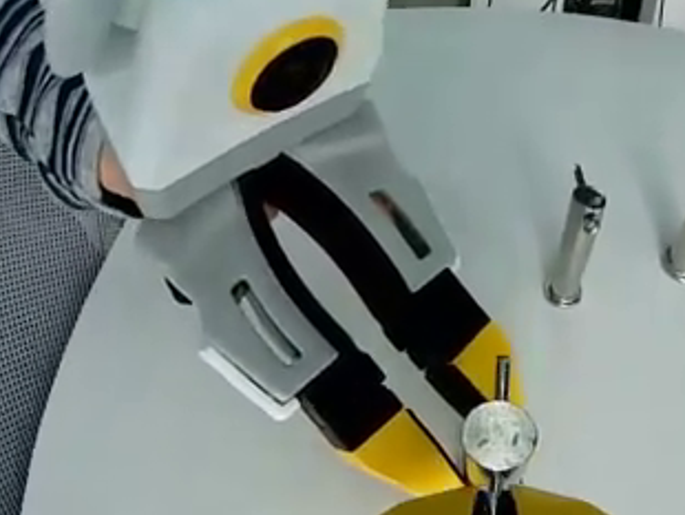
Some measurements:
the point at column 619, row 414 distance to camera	15.8 centimeters
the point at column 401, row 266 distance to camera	14.1 centimeters
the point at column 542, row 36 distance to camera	39.4 centimeters
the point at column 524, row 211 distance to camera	24.2 centimeters
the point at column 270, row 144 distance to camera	12.6 centimeters
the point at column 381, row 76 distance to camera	36.9 centimeters
